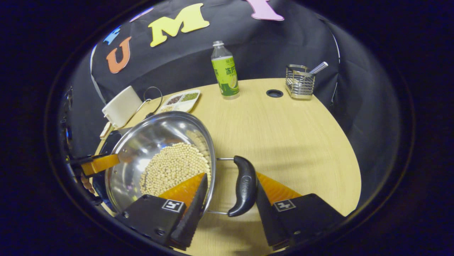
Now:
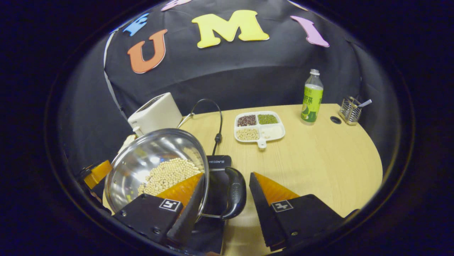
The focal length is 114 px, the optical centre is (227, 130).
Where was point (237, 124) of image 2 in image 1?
[166, 104]
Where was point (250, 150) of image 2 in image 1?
hidden
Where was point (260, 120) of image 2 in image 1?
[183, 98]
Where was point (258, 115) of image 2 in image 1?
[185, 94]
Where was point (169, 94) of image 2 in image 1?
[129, 86]
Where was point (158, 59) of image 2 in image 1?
[126, 60]
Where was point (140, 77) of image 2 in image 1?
[116, 76]
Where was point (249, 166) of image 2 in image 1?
hidden
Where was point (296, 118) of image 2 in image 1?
[220, 93]
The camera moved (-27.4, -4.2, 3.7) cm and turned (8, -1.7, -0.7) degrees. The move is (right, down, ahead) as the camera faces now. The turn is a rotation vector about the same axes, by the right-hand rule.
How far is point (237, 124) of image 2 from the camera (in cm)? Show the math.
In image 1: (166, 104)
Lens distortion: too large to triangulate
Depth by eye ~ 39.3 cm
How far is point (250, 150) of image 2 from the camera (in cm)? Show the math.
In image 1: hidden, so can't triangulate
Depth by eye ~ 30.7 cm
